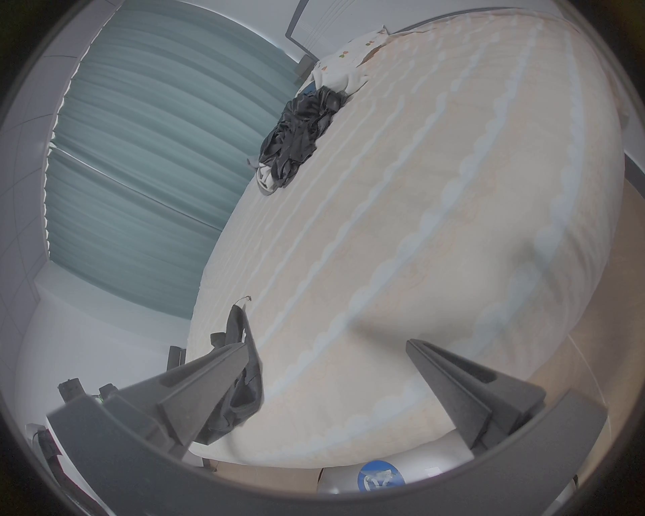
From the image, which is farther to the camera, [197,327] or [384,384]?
[197,327]

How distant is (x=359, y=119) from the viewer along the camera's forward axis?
0.885 feet

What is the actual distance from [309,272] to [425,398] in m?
0.166

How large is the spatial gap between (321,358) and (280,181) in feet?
1.283

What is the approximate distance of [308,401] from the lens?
13.5cm

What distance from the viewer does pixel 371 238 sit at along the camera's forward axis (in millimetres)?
156

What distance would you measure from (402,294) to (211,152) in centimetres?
176.0

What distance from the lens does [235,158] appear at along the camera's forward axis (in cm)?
131.4

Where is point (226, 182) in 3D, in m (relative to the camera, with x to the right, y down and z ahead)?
(-0.885, -0.702, 1.405)

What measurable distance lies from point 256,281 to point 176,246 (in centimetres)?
189.1

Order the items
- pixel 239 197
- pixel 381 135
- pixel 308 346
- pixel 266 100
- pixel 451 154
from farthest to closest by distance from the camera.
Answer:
pixel 239 197 → pixel 266 100 → pixel 381 135 → pixel 308 346 → pixel 451 154

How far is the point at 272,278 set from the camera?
280 mm

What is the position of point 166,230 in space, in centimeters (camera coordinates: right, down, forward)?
(-159.6, -28.7, 139.8)

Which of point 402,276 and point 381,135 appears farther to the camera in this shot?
point 381,135

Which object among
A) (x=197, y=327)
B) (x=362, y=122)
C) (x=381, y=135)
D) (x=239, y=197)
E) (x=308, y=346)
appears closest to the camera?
(x=308, y=346)

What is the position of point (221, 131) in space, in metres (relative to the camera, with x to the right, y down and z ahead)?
(-0.843, -1.062, 1.136)

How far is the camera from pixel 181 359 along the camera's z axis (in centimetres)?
168.4

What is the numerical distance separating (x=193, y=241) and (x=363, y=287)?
202.8cm

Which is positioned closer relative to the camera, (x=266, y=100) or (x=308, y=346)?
(x=308, y=346)

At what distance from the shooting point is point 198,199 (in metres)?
1.386

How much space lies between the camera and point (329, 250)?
0.197m

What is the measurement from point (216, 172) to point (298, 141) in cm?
137.6

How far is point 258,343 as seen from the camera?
242mm
